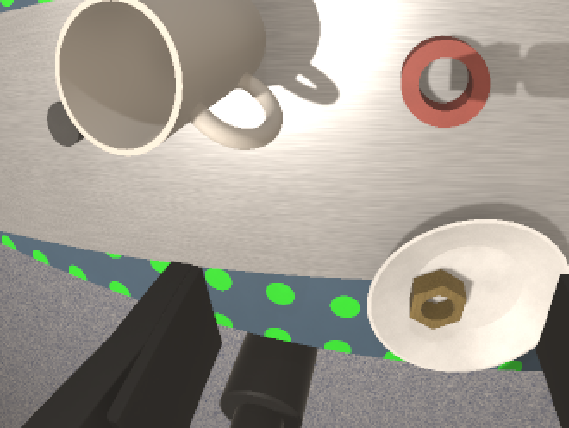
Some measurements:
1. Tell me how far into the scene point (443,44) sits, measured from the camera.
21.2 centimeters.
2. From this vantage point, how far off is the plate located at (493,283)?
30.1 centimeters.
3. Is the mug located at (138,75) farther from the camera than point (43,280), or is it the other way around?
Point (43,280).
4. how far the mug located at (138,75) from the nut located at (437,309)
26.4 centimeters.
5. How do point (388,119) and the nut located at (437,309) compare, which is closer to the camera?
Point (388,119).
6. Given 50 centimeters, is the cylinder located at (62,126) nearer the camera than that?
Yes.
